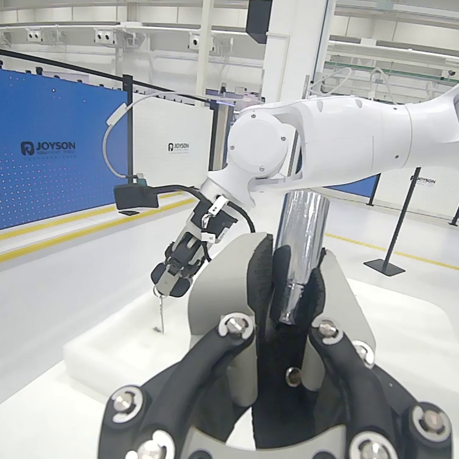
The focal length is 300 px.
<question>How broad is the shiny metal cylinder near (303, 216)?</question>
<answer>1.8 centimeters</answer>
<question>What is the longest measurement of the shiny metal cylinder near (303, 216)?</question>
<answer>5.6 centimeters</answer>
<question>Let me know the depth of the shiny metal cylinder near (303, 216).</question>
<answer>12.2 centimeters</answer>
